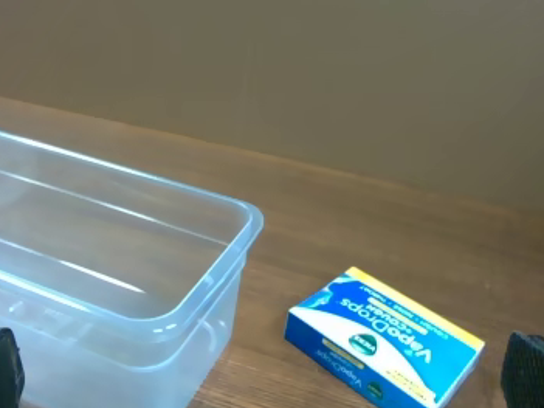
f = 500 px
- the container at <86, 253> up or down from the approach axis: down
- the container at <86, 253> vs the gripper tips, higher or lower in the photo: higher
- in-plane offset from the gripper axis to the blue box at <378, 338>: right: 6.8 centimetres, then down: 16.9 centimetres
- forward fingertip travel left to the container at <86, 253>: 26.1 centimetres
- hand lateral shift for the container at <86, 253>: left: 15.2 centimetres
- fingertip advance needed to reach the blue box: 18.7 centimetres
